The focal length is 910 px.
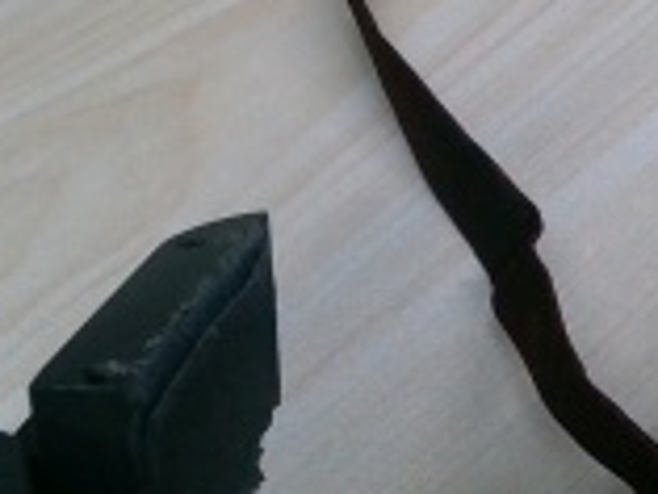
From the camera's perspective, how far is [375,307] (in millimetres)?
153

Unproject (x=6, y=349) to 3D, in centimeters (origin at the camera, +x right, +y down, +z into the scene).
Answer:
(-5.2, 1.7, 16.1)

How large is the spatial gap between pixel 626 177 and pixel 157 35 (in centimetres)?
9.6

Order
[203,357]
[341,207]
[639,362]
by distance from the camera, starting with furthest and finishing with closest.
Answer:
[341,207] > [639,362] > [203,357]

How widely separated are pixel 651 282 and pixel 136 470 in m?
0.102

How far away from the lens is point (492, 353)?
0.146 m

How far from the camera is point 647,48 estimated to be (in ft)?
0.549

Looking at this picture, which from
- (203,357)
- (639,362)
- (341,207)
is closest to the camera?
(203,357)

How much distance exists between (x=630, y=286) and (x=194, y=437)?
9.2 centimetres

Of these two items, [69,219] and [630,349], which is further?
[69,219]

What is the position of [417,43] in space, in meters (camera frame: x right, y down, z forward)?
(0.018, -0.040, 0.175)

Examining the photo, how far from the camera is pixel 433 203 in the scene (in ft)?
0.524

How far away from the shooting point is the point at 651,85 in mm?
163

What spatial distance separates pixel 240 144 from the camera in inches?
6.75

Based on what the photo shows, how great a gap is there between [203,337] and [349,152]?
0.295ft

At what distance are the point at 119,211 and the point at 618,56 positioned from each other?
97 mm

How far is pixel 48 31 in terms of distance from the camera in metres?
0.190

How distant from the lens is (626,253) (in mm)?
150

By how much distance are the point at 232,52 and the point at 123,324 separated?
11.1cm

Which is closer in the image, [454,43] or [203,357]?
[203,357]

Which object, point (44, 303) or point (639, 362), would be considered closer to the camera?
point (639, 362)

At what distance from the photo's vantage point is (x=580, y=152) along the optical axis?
0.524 feet

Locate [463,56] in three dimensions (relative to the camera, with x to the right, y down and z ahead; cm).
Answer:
(2.6, -3.7, 17.3)
